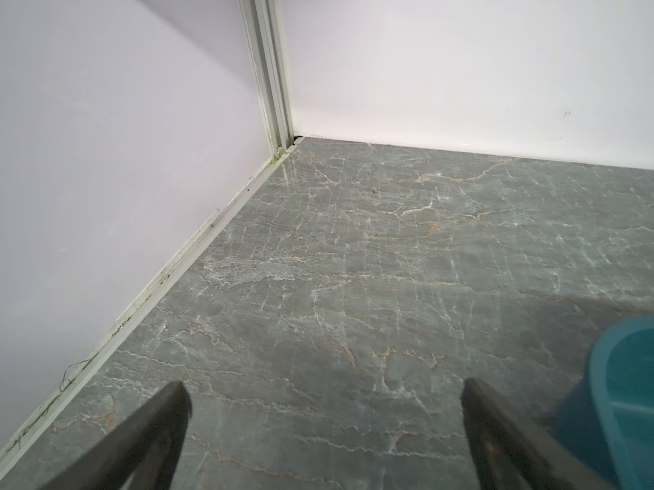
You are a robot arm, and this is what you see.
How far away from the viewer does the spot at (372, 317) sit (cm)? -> 22.3 centimeters
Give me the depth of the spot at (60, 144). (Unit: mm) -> 216 millimeters
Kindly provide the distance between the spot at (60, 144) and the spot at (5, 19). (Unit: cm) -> 7.6 centimeters
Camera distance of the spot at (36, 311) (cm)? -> 22.3 centimeters
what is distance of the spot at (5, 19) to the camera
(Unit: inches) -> 6.9 inches
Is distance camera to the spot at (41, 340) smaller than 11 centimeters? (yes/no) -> no
